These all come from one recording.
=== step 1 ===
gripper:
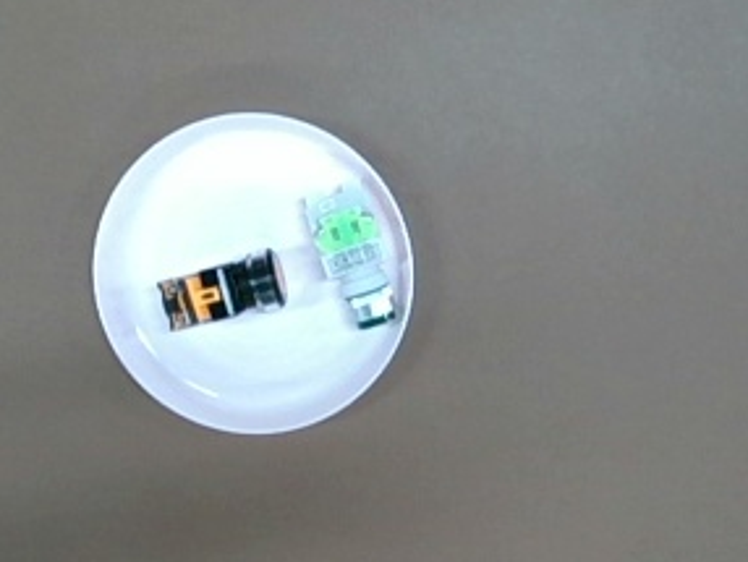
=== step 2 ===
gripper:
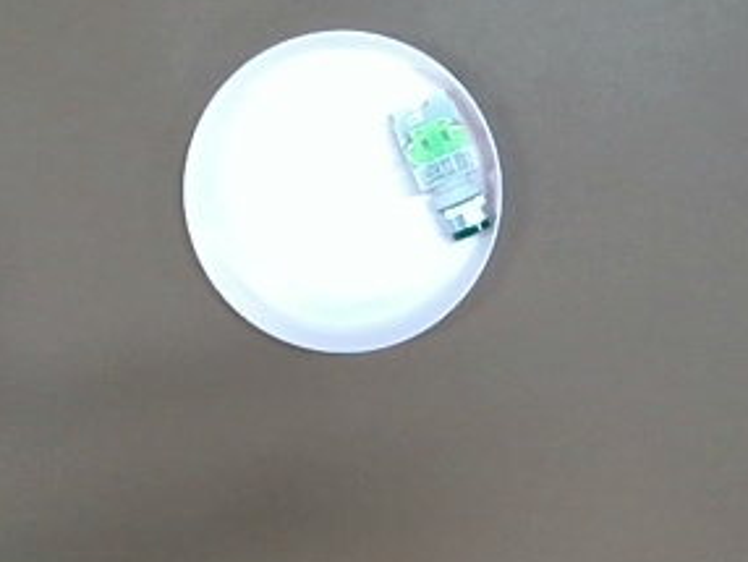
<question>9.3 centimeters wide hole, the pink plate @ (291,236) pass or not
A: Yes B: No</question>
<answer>B</answer>
